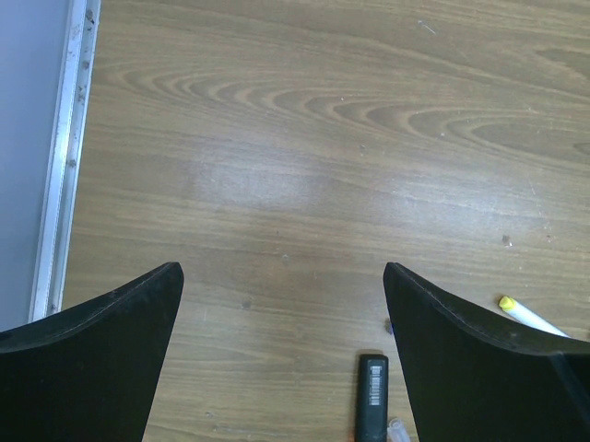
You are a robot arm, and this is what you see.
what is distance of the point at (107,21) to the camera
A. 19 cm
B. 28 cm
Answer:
B. 28 cm
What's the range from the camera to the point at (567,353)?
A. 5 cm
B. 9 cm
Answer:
A. 5 cm
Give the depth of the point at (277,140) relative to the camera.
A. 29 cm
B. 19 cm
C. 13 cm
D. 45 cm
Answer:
A. 29 cm
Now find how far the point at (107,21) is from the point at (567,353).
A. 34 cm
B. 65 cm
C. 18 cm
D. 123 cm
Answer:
A. 34 cm
